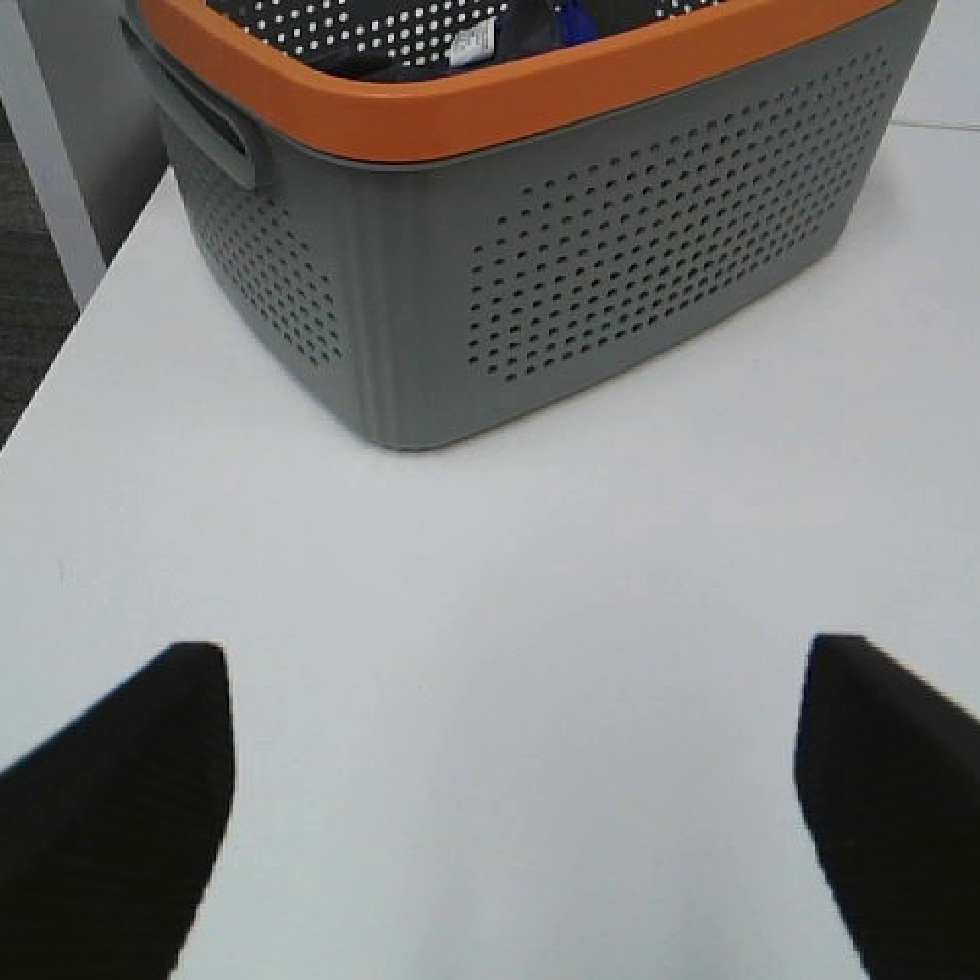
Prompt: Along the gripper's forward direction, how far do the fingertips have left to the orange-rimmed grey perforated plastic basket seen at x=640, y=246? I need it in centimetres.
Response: The orange-rimmed grey perforated plastic basket seen at x=640, y=246: 34.6 centimetres.

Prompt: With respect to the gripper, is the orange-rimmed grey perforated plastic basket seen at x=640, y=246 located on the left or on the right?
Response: That's right.

